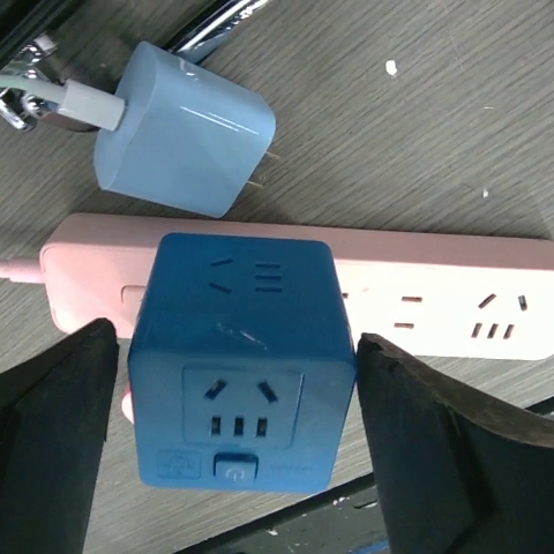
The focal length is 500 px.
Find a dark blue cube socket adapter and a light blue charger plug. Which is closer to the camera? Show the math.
Dark blue cube socket adapter: pixel (242, 369), depth ≈ 12.4 cm
Light blue charger plug: pixel (178, 158), depth ≈ 14.9 cm
Compare the depths: 12.4 < 14.9
Closer to the camera: dark blue cube socket adapter
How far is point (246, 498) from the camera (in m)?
0.311
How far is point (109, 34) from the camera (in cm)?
16.1
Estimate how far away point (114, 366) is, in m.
0.145
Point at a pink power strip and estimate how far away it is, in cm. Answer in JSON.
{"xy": [463, 297], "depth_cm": 18.5}
